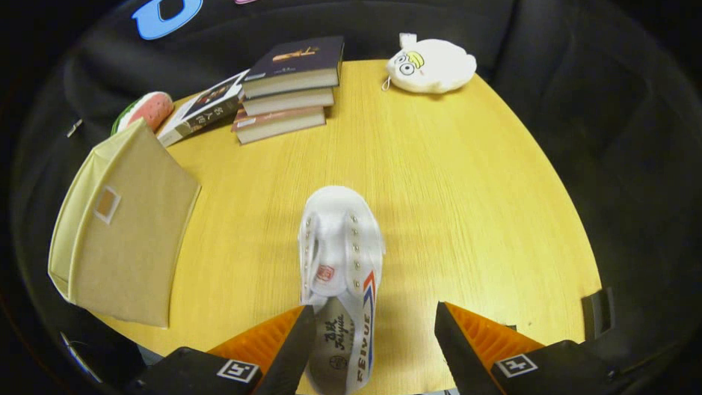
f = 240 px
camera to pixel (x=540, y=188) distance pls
0.295 m from the camera.

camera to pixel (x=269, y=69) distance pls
0.354 m from the camera.

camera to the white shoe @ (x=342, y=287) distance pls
0.183 m from the camera.

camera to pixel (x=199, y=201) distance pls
0.349 m from the camera.

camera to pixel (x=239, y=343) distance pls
0.090 m from the camera.

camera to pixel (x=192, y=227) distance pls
0.319 m from the camera.

